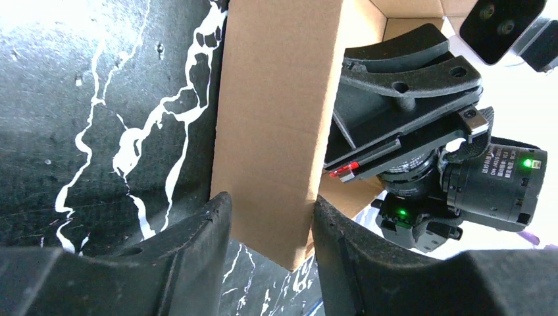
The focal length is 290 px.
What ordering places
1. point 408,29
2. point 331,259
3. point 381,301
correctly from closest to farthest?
1. point 381,301
2. point 331,259
3. point 408,29

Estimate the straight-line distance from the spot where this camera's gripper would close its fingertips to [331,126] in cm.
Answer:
6.1

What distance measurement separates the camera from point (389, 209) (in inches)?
11.10

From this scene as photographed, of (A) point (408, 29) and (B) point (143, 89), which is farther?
(A) point (408, 29)

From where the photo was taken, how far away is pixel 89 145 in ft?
0.34

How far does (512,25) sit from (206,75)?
6.95 inches

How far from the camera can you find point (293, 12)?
116 mm

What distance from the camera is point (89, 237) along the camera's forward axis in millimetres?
115

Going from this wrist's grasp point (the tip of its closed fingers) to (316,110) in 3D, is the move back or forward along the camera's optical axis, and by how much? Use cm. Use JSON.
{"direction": "back", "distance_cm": 3.3}

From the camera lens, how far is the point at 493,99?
0.67m

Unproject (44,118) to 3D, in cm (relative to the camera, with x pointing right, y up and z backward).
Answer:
(-7.5, 1.4, -9.2)

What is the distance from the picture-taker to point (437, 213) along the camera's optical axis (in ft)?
0.86

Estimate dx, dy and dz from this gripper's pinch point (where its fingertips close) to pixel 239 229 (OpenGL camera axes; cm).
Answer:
(-1.6, -1.9, -0.2)

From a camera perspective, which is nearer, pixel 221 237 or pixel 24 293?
pixel 24 293

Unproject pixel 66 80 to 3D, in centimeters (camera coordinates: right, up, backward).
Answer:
(-6.9, 2.7, -9.4)

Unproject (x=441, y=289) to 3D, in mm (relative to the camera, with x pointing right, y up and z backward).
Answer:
(21, -17, -36)

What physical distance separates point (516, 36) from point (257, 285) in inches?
10.04

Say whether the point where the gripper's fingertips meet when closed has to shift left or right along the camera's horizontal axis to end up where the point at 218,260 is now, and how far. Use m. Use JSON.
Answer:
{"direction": "left", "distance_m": 0.018}

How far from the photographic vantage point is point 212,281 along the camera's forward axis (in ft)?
0.31

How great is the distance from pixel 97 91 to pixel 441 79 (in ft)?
0.55

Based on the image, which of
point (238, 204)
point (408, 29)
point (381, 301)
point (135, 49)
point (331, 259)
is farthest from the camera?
point (408, 29)

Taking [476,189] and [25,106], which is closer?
[25,106]

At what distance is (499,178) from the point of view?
202mm

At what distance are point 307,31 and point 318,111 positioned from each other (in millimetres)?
32

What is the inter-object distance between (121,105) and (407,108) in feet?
0.48

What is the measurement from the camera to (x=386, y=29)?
0.32m

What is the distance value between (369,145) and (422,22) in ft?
0.68
